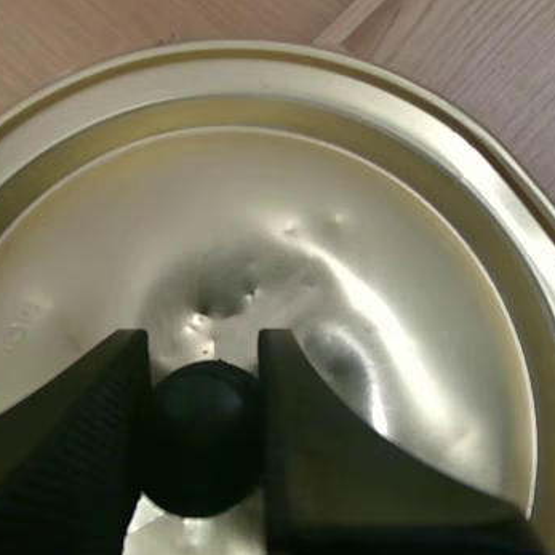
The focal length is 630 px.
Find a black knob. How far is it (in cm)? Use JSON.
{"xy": [203, 435], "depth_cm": 10.9}
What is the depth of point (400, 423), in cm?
13.1
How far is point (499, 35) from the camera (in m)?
0.240
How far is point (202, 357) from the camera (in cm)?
13.7
